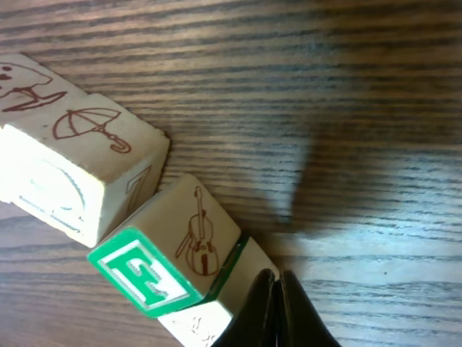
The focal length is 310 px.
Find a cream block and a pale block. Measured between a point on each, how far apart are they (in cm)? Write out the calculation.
Cream block: pixel (18, 90), depth ≈ 9.0 cm
Pale block: pixel (87, 153), depth ≈ 8.1 cm
Gap in the image plane ≈ 3.2 cm
Depth gap = 9.0 − 8.1 = 0.9 cm
Straight-line distance = √(gap in the image plane² + depth gap²) = √(3.2² + 0.9²) = 3.3 cm
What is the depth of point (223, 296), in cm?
9.0
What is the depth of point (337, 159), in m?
0.089
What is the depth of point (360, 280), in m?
0.108
